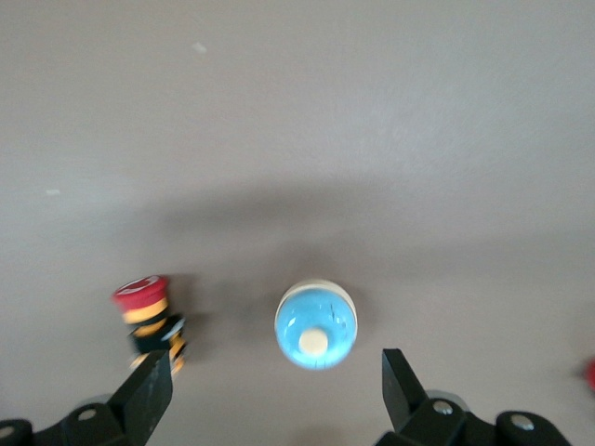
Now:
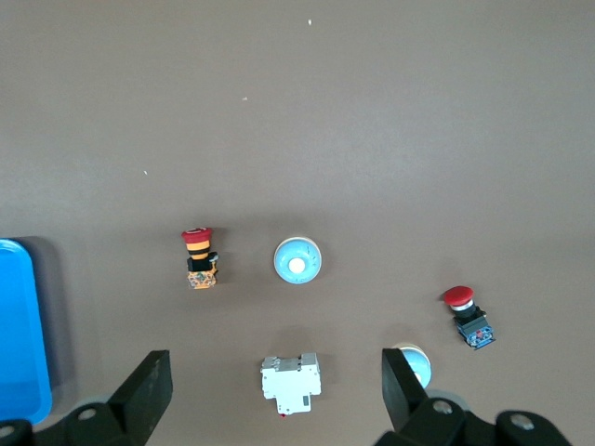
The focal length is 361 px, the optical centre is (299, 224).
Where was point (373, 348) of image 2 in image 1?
out of view
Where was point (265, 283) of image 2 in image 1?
[265, 360]
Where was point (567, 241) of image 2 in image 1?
out of view
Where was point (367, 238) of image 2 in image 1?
[437, 276]
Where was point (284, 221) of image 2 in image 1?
[288, 257]
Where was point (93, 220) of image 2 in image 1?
out of view
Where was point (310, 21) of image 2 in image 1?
out of view
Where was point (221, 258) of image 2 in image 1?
[190, 324]
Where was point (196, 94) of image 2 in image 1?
[115, 49]
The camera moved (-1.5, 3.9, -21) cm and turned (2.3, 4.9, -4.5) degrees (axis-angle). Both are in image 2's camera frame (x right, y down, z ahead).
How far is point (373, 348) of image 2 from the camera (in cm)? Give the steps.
In image 1: out of view, so can't triangulate
Estimated depth ~ 50.5 cm
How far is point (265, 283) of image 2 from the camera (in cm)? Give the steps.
In image 1: (265, 360)
Lens distortion: small
Corrected for the turn = (265, 360) rotated by (-2.3, -4.9, 4.5) degrees = (221, 374)
Shift in y = 374 - 283 = 91 px
Pixels from centre = 374 - 224 = 150 px
Depth = (focal length * move down - pixels from centre * move ahead) / shift = (361 * 3.9 - 150 * (-21)) / 91 = (1407.9 - (-3150)) / 91 = 4557.9 / 91 = 50.1 cm
